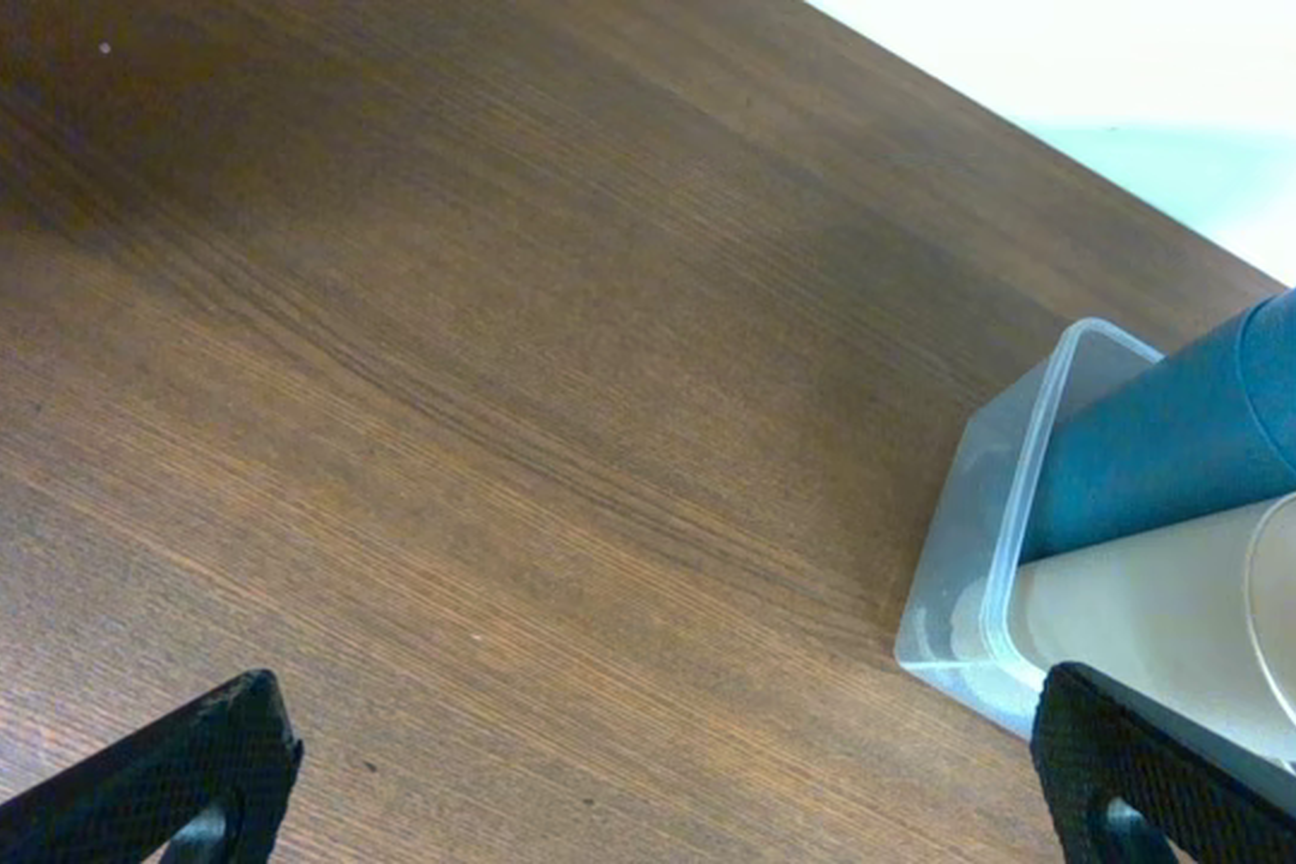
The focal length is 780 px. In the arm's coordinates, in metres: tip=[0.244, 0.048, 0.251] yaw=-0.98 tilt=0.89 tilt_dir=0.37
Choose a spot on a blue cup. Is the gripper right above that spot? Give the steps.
Blue cup: pixel (1285, 406)
Spot straight below the gripper: (502, 747)
Gap right in the image ≈ 0.242 m
Gap up in the image ≈ 0.108 m
Image right, in the arm's axes = (cos(yaw), sin(yaw)) = (cos(-0.98), sin(-0.98)) = (0.557, -0.830)
Image up, in the arm's axes = (-sin(yaw), cos(yaw)) = (0.830, 0.557)
Move = gap right × image right + gap up × image up = 0.242 × (0.557, -0.830) + 0.108 × (0.830, 0.557) = (0.224, -0.141) m
New position = tip + move = (0.244, 0.048) + (0.224, -0.141) = (0.468, -0.093) m
Distance to move = √(0.224² + (-0.141)²) = 0.265 m
Lined up (within 0.02 m)? 0.265 ≥ 0.02, so no
